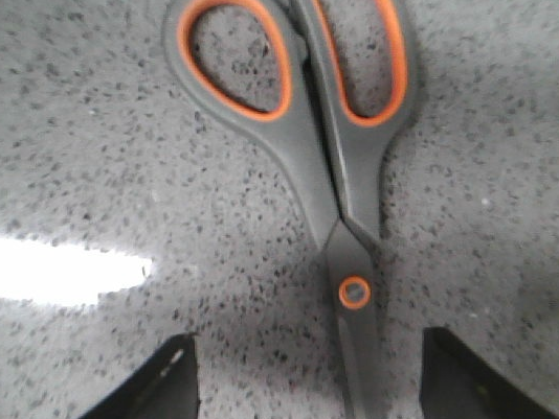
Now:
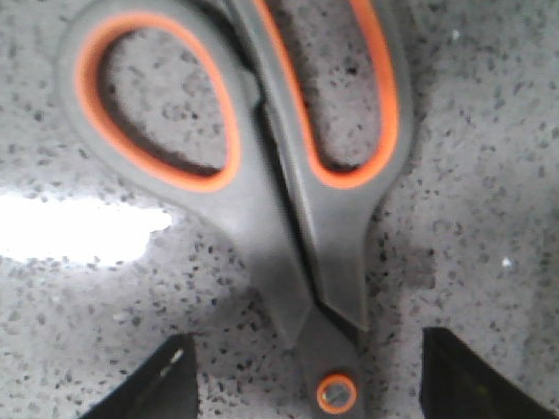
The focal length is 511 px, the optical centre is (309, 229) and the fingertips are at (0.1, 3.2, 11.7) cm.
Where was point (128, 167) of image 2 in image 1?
[208, 97]
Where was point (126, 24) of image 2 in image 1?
out of view
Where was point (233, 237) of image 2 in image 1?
[281, 158]
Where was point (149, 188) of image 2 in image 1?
[219, 115]
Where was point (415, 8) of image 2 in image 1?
[417, 6]
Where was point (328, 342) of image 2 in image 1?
[349, 248]
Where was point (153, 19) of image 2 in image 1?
out of view
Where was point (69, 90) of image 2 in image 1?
[172, 38]
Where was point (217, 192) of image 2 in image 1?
[270, 122]
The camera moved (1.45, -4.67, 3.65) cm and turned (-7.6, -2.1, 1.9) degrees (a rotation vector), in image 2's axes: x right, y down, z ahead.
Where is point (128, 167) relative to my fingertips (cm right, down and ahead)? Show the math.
Same point in image 1: (208, 97)
Lens distortion: small
Corrected for the turn = (208, 97) rotated by (7.6, 2.1, -1.9) degrees = (218, 26)
Shift in y = 26 - 167 = -141 px
Pixels from centre = 26 - 229 = -203 px
Depth = (focal length * move down - pixels from centre * move ahead) / shift = (511 * (-4.67) - (-203) * 3.65) / (-141) = (-2386.37 - (-740.95)) / (-141) = -1645.42 / (-141) = 11.7 cm
Right of the camera = (x - centre x) * depth / focal length = (128 - 309) * 11.7 / 511 = -4.1 cm
Down from the camera = (y - centre y) * depth / focal length = (167 - 229) * 11.7 / 511 = -1.4 cm
Offset = (right, down, depth) - fingertips = (-4.1, -1.4, 11.7) - (0.1, 3.2, 11.7) = (-4.2, -4.6, 0.0) cm
Between the fingers? no
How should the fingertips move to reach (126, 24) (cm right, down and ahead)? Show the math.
Same point in image 1: out of view, so can't triangulate
Estimated depth: about 11.4 cm
Right of the camera = (x - centre x) * depth / focal length = (126 - 309) * 11.4 / 511 = -4.1 cm
Down from the camera = (y - centre y) * depth / focal length = (24 - 229) * 11.4 / 511 = -4.6 cm
Offset = (right, down, depth) - fingertips = (-4.1, -4.6, 11.4) - (0.1, 3.2, 11.7) = (-4.2, -7.8, -0.3) cm
Between the fingers? no
